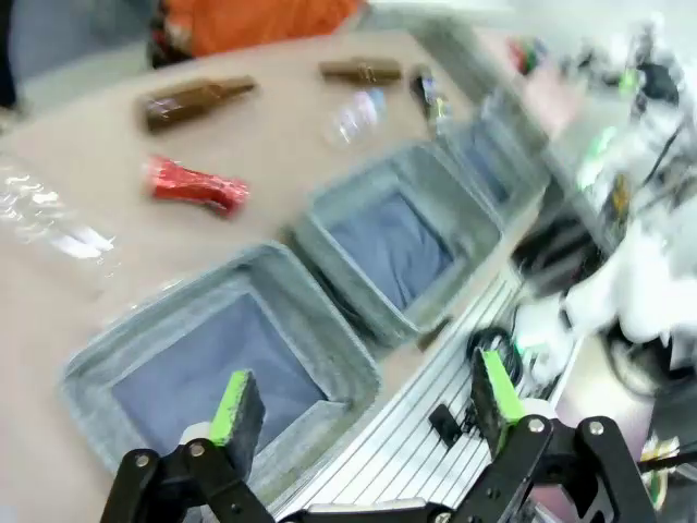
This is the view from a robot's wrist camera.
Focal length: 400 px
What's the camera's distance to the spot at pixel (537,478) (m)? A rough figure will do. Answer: I'd estimate 0.09 metres.
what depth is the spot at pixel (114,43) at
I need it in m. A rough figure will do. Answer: 1.42 metres, roughly.
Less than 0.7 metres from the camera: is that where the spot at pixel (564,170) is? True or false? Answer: False.
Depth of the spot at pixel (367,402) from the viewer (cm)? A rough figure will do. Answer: Estimated at 43 centimetres.
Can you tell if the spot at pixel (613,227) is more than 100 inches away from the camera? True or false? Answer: False.
